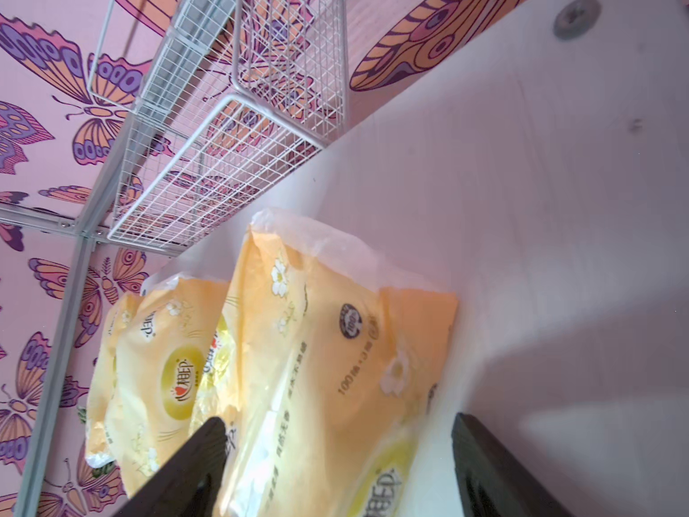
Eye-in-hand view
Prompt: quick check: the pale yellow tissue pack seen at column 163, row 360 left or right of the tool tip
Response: Left

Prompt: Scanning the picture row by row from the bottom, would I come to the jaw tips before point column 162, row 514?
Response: No

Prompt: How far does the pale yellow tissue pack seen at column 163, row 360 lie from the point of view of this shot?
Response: 18.1 cm

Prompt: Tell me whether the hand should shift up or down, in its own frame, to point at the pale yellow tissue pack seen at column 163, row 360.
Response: Down

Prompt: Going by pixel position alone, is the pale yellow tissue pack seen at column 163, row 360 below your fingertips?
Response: No

